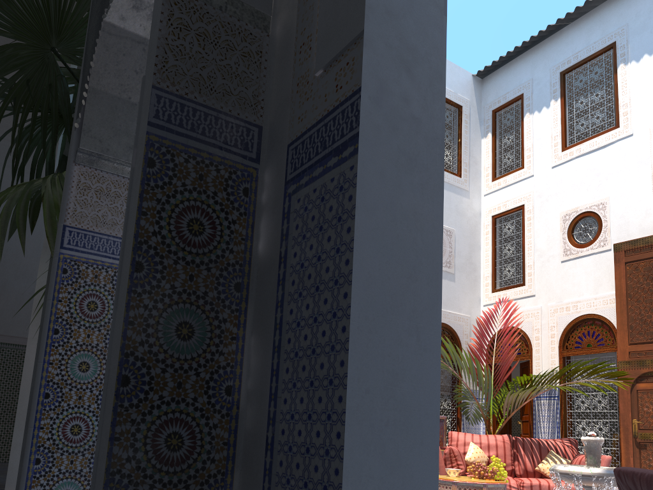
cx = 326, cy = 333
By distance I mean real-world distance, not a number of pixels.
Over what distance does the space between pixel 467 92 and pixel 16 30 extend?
5638mm

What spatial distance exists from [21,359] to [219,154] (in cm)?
614

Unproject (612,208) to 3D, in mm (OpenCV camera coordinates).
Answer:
(2832, -1237, 5531)

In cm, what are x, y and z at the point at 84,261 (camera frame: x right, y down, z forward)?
(-91, -27, 210)

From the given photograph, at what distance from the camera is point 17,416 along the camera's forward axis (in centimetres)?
385

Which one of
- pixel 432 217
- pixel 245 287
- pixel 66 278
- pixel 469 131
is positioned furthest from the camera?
pixel 469 131

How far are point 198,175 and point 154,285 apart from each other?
27cm

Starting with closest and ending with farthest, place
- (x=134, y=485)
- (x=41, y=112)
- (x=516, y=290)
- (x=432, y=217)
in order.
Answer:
1. (x=432, y=217)
2. (x=134, y=485)
3. (x=41, y=112)
4. (x=516, y=290)

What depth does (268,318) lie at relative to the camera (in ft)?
3.93

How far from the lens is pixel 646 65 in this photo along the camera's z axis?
5.46m

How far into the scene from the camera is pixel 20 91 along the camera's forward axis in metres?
3.02

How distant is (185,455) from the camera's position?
1.14 m

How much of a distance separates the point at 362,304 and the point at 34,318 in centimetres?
377

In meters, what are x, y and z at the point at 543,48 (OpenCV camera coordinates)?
(2.54, -3.33, 6.54)

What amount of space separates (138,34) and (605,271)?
4828 millimetres

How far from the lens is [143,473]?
1.09 m

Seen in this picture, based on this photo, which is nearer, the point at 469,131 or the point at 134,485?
the point at 134,485

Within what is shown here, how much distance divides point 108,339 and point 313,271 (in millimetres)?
1352

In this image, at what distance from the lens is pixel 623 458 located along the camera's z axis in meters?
4.97

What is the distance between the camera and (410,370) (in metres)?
0.70

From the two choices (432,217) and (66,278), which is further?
(66,278)

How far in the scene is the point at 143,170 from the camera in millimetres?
1164

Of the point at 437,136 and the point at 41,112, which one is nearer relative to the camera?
the point at 437,136
